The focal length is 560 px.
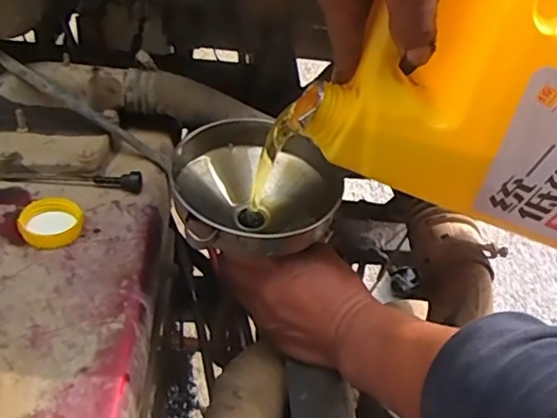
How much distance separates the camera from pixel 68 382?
0.354 metres

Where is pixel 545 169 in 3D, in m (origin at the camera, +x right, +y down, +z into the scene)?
(0.188, -0.027, 0.394)

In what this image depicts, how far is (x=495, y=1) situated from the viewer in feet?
1.111

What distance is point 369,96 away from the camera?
1.264 ft

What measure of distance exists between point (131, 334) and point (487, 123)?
0.283 meters

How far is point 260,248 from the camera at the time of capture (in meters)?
0.416

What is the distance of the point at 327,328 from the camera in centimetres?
44.3

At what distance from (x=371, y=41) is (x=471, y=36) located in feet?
0.207

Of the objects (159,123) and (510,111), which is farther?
(159,123)

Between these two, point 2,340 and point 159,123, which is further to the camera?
point 159,123

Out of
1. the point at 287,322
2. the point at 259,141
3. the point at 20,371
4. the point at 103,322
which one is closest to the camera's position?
the point at 20,371

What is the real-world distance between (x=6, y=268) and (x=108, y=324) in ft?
0.300

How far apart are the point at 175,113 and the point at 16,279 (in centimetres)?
22.3

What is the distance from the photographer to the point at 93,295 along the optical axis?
40.5 centimetres

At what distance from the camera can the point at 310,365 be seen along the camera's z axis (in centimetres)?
47.0

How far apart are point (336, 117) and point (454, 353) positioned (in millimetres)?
175

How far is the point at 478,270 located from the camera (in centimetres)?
51.9

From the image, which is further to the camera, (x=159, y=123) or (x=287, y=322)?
(x=159, y=123)

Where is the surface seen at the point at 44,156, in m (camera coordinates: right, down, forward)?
(-0.206, -0.046, 0.489)

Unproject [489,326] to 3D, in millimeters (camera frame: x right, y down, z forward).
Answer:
(120, 67, 318)

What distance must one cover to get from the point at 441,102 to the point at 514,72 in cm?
4.8

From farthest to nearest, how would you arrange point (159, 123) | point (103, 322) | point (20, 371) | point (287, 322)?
point (159, 123), point (287, 322), point (103, 322), point (20, 371)

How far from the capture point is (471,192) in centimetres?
40.2
